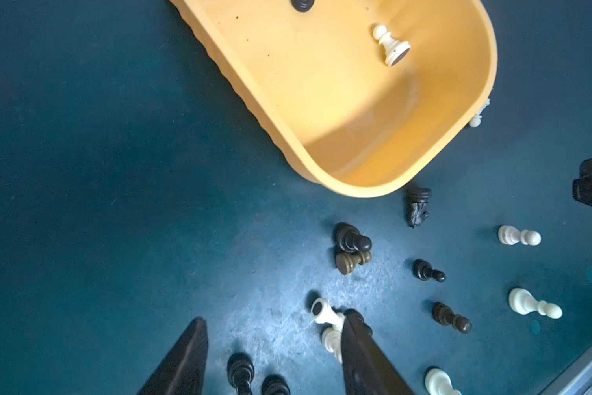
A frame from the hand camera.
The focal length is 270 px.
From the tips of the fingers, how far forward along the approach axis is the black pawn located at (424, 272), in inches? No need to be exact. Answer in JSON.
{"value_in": 4}
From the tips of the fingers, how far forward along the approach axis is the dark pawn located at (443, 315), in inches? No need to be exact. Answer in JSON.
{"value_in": 4}
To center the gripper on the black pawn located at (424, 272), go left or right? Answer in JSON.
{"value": "right"}
